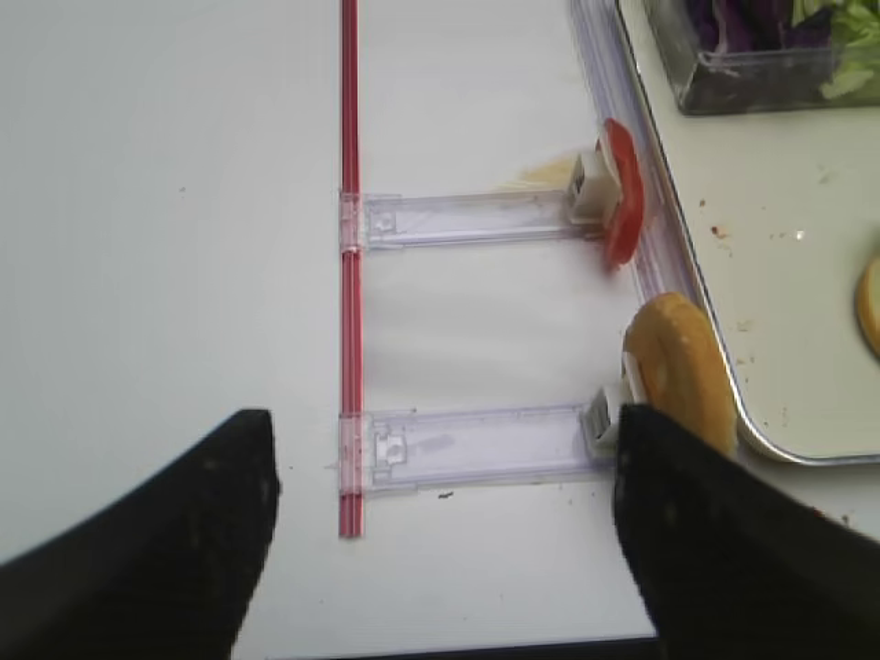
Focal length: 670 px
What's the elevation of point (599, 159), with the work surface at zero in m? 0.045 meters.
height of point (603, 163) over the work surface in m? 0.046 meters.
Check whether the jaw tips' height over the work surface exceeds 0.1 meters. Yes.
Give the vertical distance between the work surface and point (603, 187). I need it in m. 0.037 meters.
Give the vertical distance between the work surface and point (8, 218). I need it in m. 0.000 meters.
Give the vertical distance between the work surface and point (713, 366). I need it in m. 0.098 meters.
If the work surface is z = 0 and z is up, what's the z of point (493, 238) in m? 0.000 meters.
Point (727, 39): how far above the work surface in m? 0.032 meters.
